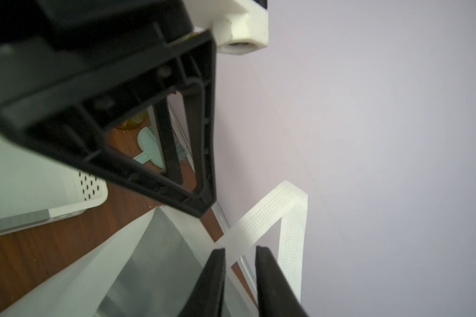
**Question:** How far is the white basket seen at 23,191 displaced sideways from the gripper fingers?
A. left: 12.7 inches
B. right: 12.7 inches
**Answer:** A. left: 12.7 inches

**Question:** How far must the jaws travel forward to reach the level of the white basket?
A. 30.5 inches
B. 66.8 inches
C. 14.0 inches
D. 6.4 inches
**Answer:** D. 6.4 inches

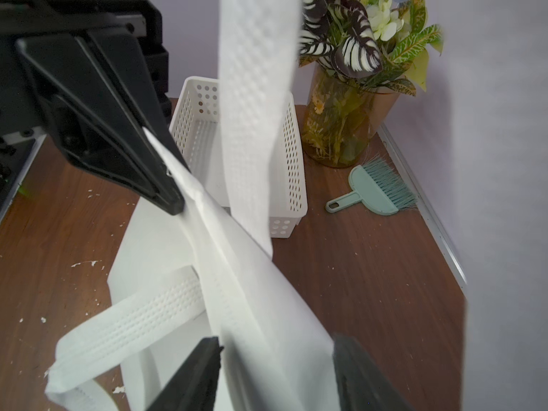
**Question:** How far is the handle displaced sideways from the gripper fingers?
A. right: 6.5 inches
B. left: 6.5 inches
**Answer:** A. right: 6.5 inches

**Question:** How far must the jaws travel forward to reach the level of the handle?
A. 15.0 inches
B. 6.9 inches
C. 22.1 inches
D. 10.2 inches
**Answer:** A. 15.0 inches

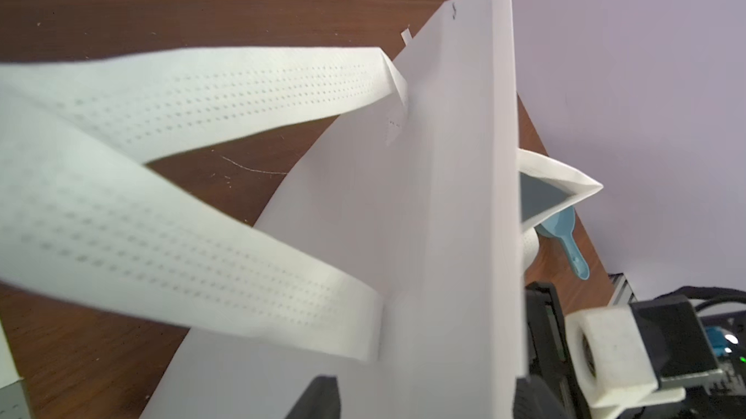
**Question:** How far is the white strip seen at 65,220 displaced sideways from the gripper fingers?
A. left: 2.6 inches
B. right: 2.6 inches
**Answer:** A. left: 2.6 inches

